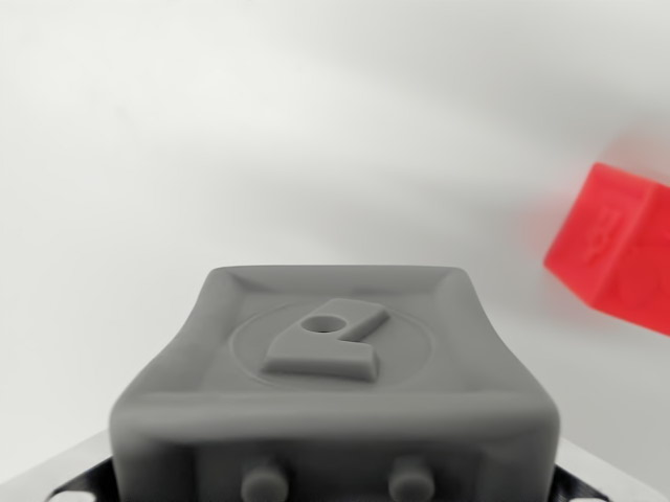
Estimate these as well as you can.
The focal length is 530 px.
How far off is point (345, 138) from whoever took this picture? In centimeters, please.
24.4 centimeters

depth from camera for point (584, 29)
In centimeters, please.
23.0 centimeters

If I'm looking through this camera, how far away is point (342, 243)? In centimeters, please.
25.8 centimeters

Point (584, 29) to point (25, 39), how far? In centimeters, please.
24.3 centimeters

Could you estimate how far point (299, 99) is from the camera? In centimeters, please.
23.9 centimeters

Is point (25, 39) more distant from the camera than 10 centimeters? True or false?
true

